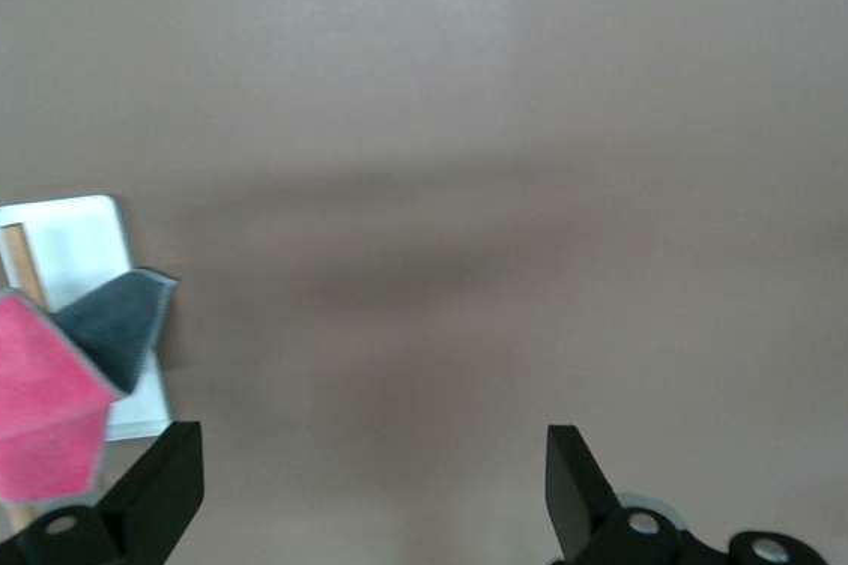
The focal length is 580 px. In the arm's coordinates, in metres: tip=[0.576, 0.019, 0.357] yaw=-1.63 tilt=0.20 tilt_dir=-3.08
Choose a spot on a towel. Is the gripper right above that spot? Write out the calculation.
Towel: at (11, 388)
Spot straight below the gripper: (392, 171)
Offset right in the image: about -0.267 m
Offset up in the image: about -0.115 m
Image right, in the arm's axes = (cos(yaw), sin(yaw)) = (cos(-1.63), sin(-1.63)) = (-0.059, -0.998)
Image up, in the arm's axes = (-sin(yaw), cos(yaw)) = (0.998, -0.059)
Move = offset right * image right + offset up * image up = -0.267 * (-0.059, -0.998) + (-0.115) * (0.998, -0.059) = (-0.099, 0.273) m
Target = tip + move = (0.576, 0.019) + (-0.099, 0.273) = (0.477, 0.292) m
Distance to move = sqrt((-0.099)^2 + 0.273^2) = 0.290 m
Lined up (within 0.02 m)? 0.290 >= 0.02, so no
